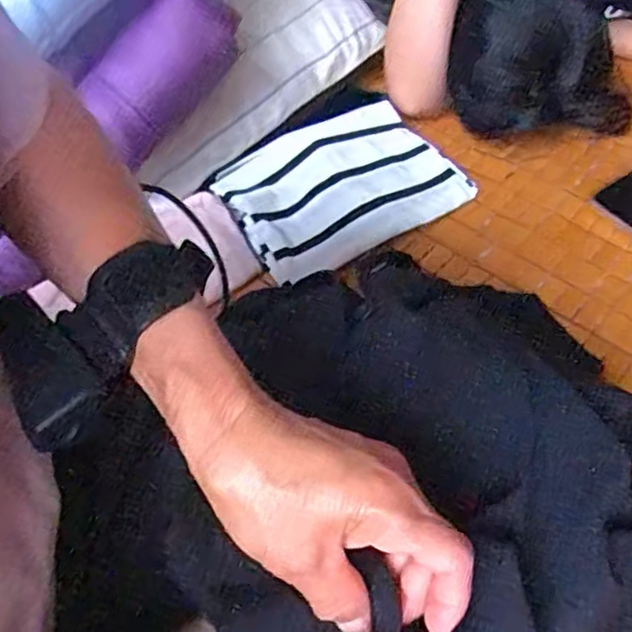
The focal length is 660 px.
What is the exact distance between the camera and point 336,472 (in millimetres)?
262

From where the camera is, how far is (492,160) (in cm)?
68.4

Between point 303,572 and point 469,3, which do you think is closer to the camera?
point 303,572

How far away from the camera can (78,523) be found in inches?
13.43

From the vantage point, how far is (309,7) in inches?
28.36

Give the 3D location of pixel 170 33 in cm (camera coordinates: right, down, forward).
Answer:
(-13.3, -26.0, 59.7)

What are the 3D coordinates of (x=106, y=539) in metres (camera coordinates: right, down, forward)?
(-0.100, 0.107, 0.339)

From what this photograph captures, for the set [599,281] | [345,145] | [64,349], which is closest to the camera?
[64,349]

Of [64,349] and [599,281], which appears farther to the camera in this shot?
[599,281]

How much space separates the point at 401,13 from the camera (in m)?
0.718

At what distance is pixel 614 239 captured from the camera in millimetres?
600

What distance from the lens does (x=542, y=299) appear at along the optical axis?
57.3cm

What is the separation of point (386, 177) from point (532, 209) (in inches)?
5.96

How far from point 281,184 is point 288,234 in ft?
0.219

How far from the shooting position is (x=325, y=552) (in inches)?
10.47

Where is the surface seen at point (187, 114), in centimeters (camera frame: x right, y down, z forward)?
(-12.5, -19.9, 64.6)

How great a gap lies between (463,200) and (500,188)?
0.048 metres

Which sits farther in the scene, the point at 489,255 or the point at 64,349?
the point at 489,255

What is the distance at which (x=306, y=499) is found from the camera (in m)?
0.260

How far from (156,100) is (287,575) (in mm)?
508

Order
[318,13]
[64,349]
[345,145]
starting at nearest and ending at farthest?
[64,349], [345,145], [318,13]

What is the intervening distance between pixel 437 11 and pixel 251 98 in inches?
9.11

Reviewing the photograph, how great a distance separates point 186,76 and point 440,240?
28.7cm
